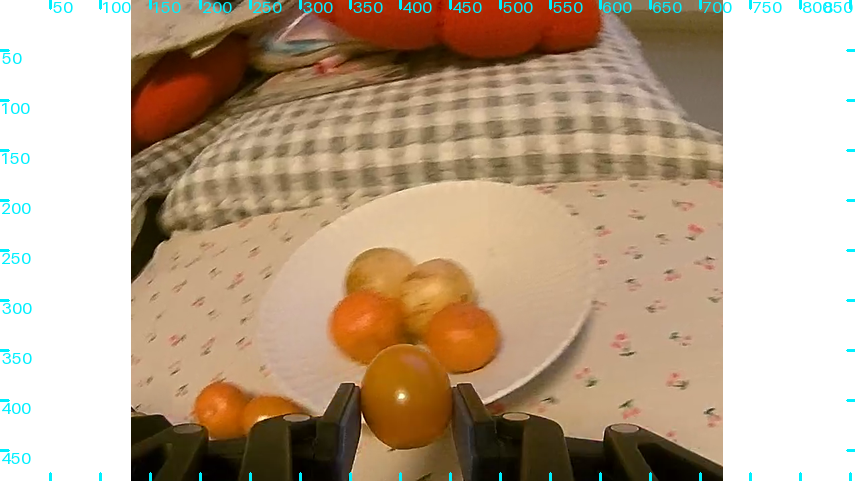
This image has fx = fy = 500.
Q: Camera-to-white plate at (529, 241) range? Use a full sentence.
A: The distance between the lens and the white plate at (529, 241) is 32.1 cm.
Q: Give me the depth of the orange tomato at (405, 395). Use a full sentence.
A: Looking through the camera, the orange tomato at (405, 395) is about 13.3 cm away.
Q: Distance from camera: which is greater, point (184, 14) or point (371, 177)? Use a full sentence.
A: Out of point (184, 14) and point (371, 177), the one further from the camera is point (184, 14).
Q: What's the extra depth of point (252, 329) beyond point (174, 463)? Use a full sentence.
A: Point (252, 329) sits deeper in the scene than point (174, 463), by 28.8 cm.
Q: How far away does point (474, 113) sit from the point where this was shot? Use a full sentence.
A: The image puts point (474, 113) at a depth of 43.7 cm.
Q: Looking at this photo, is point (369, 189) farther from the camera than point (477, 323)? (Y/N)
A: Y.
